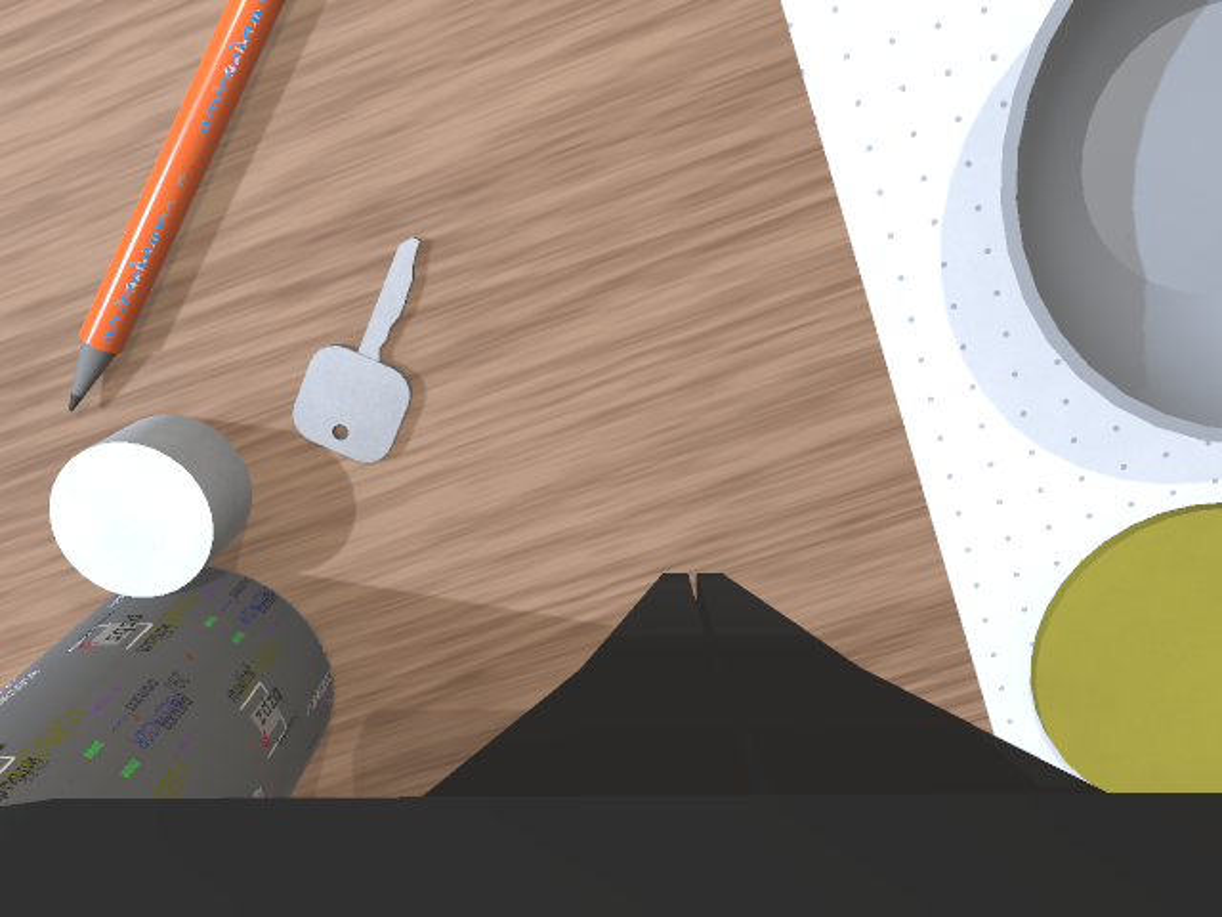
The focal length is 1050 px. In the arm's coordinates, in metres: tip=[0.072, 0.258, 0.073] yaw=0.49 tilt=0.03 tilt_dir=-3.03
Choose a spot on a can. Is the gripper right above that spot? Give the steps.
Can: at (170, 700)
Where the gripper would land: (671, 387)
Gap right in the image ≈ -0.103 m
Gap up in the image ≈ -0.051 m
Image right, in the arm's axes = (cos(yaw), sin(yaw)) = (cos(0.49), sin(0.49)) = (0.882, 0.471)
Image up, in the arm's axes = (-sin(yaw), cos(yaw)) = (-0.471, 0.882)
Move = gap right × image right + gap up × image up = -0.103 × (0.882, 0.471) + (-0.051) × (-0.471, 0.882) = (-0.067, -0.093) m
Target = tip + move = (0.072, 0.258) + (-0.067, -0.093) = (0.005, 0.165) m
Length of the move = √((-0.067)² + (-0.093)²) = 0.115 m
Lined up (within 0.02 m)? 0.115 ≥ 0.02, so no
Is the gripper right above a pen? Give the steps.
Pen: at (172, 184)
Where the gripper would land: (671, 387)
Gap right in the image ≈ -0.112 m
Gap up in the image ≈ 0.049 m
Image right, in the arm's axes = (cos(yaw), sin(yaw)) = (cos(0.49), sin(0.49)) = (0.882, 0.471)
Image up, in the arm's axes = (-sin(yaw), cos(yaw)) = (-0.471, 0.882)
Move = gap right × image right + gap up × image up = -0.112 × (0.882, 0.471) + 0.049 × (-0.471, 0.882) = (-0.122, -0.010) m
Target = tip + move = (0.072, 0.258) + (-0.122, -0.010) = (-0.050, 0.248) m
Length of the move = √((-0.122)² + (-0.010)²) = 0.122 m
Lined up (within 0.02 m)? 0.122 ≥ 0.02, so no
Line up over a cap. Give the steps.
Cap: at (151, 505)
Where the gripper would land: (671, 387)
Gap right in the image ≈ -0.119 m
Gap up in the image ≈ -0.021 m
Image right, in the arm's axes = (cos(yaw), sin(yaw)) = (cos(0.49), sin(0.49)) = (0.882, 0.471)
Image up, in the arm's axes = (-sin(yaw), cos(yaw)) = (-0.471, 0.882)
Move = gap right × image right + gap up × image up = -0.119 × (0.882, 0.471) + (-0.021) × (-0.471, 0.882) = (-0.095, -0.075) m
Target = tip + move = (0.072, 0.258) + (-0.095, -0.075) = (-0.023, 0.183) m
Length of the move = √((-0.095)² + (-0.075)²) = 0.121 m
Already lined up (within 0.02 m)? 0.121 ≥ 0.02, so no
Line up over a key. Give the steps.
Key: at (361, 379)
Where the gripper would land: (671, 387)
Gap right in the image ≈ -0.074 m
Gap up in the image ≈ 0.003 m
Image right, in the arm's axes = (cos(yaw), sin(yaw)) = (cos(0.49), sin(0.49)) = (0.882, 0.471)
Image up, in the arm's axes = (-sin(yaw), cos(yaw)) = (-0.471, 0.882)
Move = gap right × image right + gap up × image up = -0.074 × (0.882, 0.471) + 0.003 × (-0.471, 0.882) = (-0.067, -0.032) m
Target = tip + move = (0.072, 0.258) + (-0.067, -0.032) = (0.005, 0.226) m
Length of the move = √((-0.067)² + (-0.032)²) = 0.074 m
Already lined up (within 0.02 m)? 0.074 ≥ 0.02, so no
